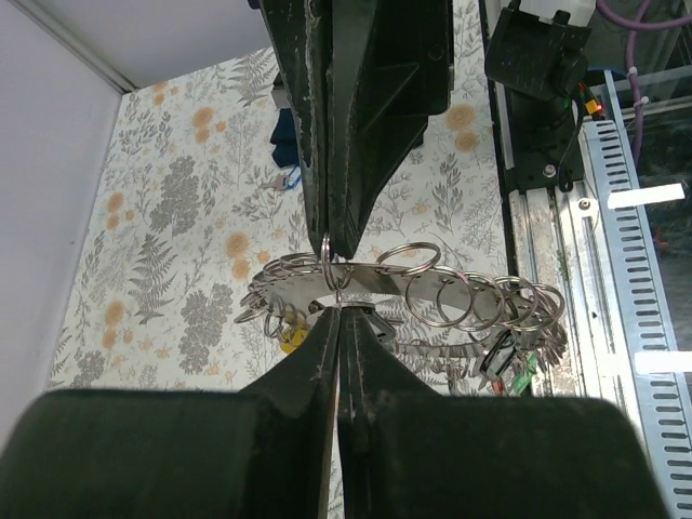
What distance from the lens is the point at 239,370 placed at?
1.781 ft

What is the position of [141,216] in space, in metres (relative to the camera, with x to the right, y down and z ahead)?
(-0.353, -0.082, 0.712)

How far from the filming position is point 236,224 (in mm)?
627

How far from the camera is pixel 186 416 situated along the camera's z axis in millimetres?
32

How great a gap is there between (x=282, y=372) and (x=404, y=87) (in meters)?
0.112

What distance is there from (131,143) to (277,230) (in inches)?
16.25

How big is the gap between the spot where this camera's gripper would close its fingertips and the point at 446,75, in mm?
102

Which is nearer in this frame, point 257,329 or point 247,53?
point 257,329

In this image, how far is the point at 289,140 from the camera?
61.3cm

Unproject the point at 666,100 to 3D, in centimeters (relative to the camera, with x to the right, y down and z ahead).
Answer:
(35.1, -18.2, 45.9)

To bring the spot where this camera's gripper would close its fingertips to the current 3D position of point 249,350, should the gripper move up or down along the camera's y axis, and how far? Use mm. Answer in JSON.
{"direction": "down", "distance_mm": 93}

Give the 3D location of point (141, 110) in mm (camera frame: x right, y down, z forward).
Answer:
(-406, -302, 817)

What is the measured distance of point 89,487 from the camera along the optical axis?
0.029 m

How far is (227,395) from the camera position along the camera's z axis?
0.111 ft

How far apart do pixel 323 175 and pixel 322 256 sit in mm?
25

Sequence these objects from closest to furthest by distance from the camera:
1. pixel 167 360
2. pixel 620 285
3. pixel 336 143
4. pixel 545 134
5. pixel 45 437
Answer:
pixel 45 437, pixel 336 143, pixel 620 285, pixel 545 134, pixel 167 360

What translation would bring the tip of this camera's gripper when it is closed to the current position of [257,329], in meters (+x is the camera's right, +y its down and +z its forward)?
(-0.115, 0.066, 0.404)

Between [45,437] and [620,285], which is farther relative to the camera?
[620,285]

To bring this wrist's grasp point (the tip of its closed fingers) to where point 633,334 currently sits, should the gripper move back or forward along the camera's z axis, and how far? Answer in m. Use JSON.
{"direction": "forward", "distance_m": 0.249}

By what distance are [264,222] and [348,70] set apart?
50.2 cm

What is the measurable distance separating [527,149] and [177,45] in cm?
68.0

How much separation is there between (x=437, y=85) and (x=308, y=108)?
0.208ft

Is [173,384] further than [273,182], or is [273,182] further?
[273,182]

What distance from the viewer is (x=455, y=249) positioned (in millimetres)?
491

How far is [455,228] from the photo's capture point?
1.639 ft

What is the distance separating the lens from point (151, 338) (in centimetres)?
61.5

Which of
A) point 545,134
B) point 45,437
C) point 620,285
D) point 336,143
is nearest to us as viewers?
point 45,437
